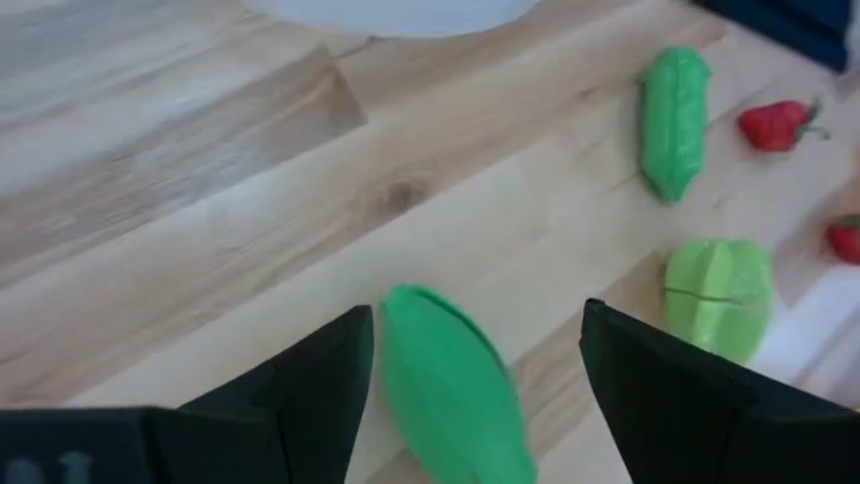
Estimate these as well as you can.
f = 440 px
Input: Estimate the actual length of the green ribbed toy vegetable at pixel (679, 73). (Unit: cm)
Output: 8.6 cm
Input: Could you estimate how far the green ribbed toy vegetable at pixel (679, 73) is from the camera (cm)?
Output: 23.9 cm
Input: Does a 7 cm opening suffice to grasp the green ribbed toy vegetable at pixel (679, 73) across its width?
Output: Yes
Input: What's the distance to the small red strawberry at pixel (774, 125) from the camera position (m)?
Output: 0.270 m
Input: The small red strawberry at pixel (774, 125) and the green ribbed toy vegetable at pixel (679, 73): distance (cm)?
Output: 8.7 cm
